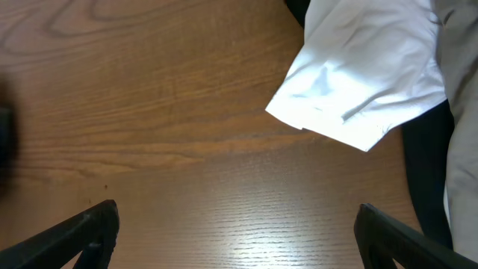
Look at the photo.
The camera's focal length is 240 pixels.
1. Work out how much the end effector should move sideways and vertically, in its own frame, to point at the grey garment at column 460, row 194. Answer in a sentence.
Shift 17.7 cm right and 5.2 cm down.
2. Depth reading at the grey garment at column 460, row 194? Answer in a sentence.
The depth is 19.1 cm.
